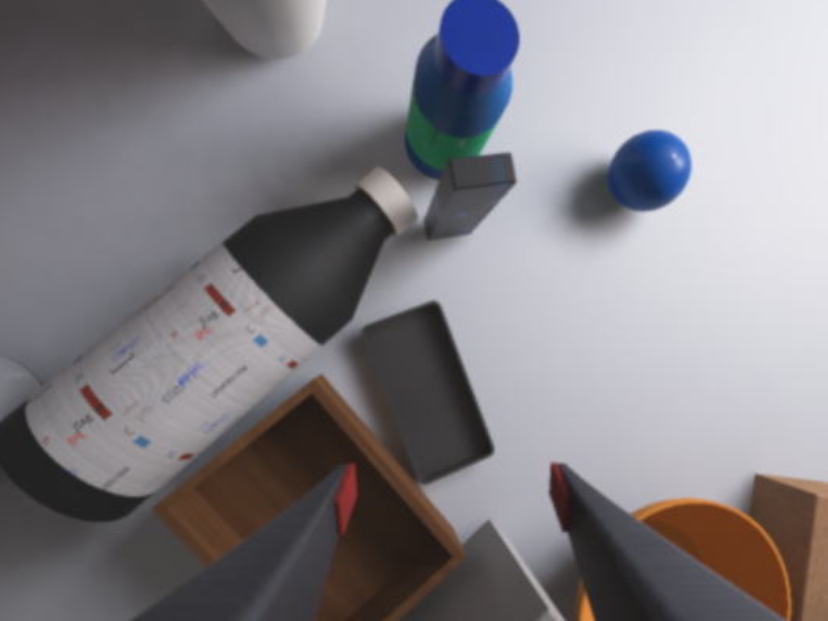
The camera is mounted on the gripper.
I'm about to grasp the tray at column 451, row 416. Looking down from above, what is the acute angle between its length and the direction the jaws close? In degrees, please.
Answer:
70°
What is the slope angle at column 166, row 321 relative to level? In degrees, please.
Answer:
25°
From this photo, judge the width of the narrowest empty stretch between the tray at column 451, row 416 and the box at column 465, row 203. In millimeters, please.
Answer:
34 millimeters
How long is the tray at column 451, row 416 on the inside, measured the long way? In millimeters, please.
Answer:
88 millimeters
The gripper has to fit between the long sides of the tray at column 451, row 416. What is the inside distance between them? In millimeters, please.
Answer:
42 millimeters
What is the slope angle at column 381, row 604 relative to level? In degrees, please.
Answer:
90°
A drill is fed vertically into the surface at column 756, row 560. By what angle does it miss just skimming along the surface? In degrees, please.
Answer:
28°
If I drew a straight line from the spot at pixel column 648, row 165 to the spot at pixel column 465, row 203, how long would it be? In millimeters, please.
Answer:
110 millimeters
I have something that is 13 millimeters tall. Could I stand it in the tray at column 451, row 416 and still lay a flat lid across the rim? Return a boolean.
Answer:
False
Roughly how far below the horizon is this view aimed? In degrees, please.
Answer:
83°
